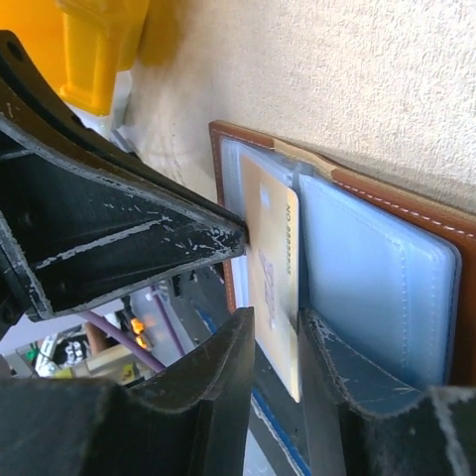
Q1. If this photo were printed on thin paper and viewed from the printed side, on which side would the wallet be: right or left?
A1. Right.

Q2. If I tell someone standing where the camera is to look right of the tan credit card at (270, 197) to find the wallet, is that correct advice?
A2. Yes.

Q3. If rows were numbered upward starting from the bottom edge, which of the tan credit card at (270, 197) or the wallet would be in a higher-numbered row?
A3. The tan credit card.

Q4. If an ultrasonic sensor beside the lens pinged both, which echo would return last: the tan credit card at (270, 197) or the wallet?
A4. The tan credit card.

